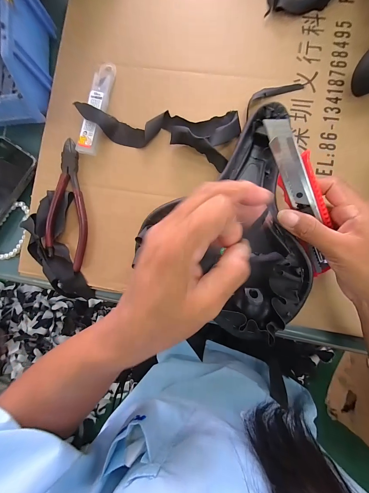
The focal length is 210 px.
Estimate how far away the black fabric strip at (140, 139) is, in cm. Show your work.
Edge pixels: (76, 109), (239, 120)
Actual size across the view ≈ 20.6 cm
Size in pixels = √((239 - 76)² + (120 - 109)²) = 163 px
Depth = focal length · actual size / size in pixels = 210 · 20.6 / 163 = 26.5 cm
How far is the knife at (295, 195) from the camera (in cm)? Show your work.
Edge pixels: (276, 119), (326, 270)
Actual size across the view ≈ 14.8 cm
Size in pixels = √((326 - 276)² + (270 - 119)²) = 159 px
Depth = focal length · actual size / size in pixels = 210 · 14.8 / 159 = 19.5 cm
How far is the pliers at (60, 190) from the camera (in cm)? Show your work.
Edge pixels: (68, 139), (77, 272)
Actual size across the view ≈ 17.2 cm
Size in pixels = √((77 - 68)² + (272 - 139)²) = 133 px
Depth = focal length · actual size / size in pixels = 210 · 17.2 / 133 = 27.2 cm
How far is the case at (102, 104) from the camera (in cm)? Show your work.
Edge pixels: (108, 63), (85, 154)
Actual size across the view ≈ 12.2 cm
Size in pixels = √((108 - 85)² + (154 - 63)²) = 94 px
Depth = focal length · actual size / size in pixels = 210 · 12.2 / 94 = 27.3 cm
